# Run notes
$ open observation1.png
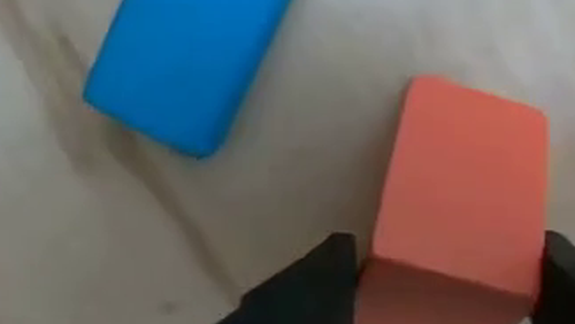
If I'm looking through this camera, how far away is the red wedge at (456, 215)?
About 0.092 meters.

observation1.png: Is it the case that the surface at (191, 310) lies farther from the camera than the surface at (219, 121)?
Yes.

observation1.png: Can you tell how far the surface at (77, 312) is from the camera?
About 0.130 meters.

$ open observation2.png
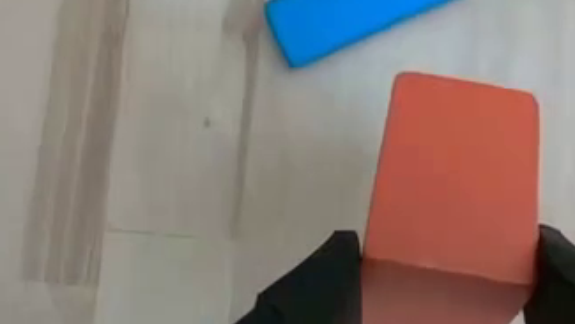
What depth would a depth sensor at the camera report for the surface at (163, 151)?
About 0.219 meters.

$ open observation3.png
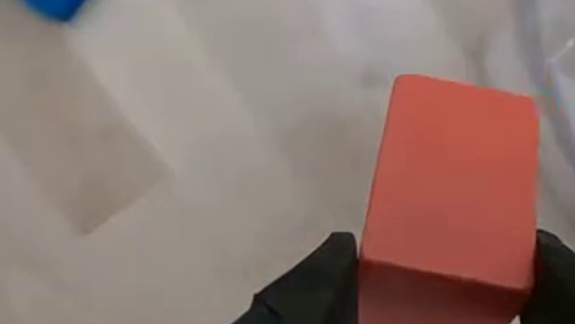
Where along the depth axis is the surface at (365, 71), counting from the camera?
About 0.258 meters.

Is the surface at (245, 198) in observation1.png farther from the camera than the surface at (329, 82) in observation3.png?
No.

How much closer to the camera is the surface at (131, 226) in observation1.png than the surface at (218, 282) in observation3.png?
0.147 meters.

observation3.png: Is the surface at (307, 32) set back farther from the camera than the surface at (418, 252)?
Yes.

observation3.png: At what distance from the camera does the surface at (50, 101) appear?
About 0.272 meters.

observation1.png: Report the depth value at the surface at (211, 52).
About 0.103 meters.

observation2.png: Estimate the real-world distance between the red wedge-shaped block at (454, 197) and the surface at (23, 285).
About 0.180 meters.

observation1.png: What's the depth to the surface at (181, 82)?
About 0.104 meters.

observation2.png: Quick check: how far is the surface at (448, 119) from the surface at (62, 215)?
About 0.163 meters.

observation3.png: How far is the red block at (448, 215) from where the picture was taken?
About 0.091 meters.

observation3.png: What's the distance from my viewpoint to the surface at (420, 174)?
About 0.095 meters.

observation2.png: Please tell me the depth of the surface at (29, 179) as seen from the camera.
About 0.222 meters.

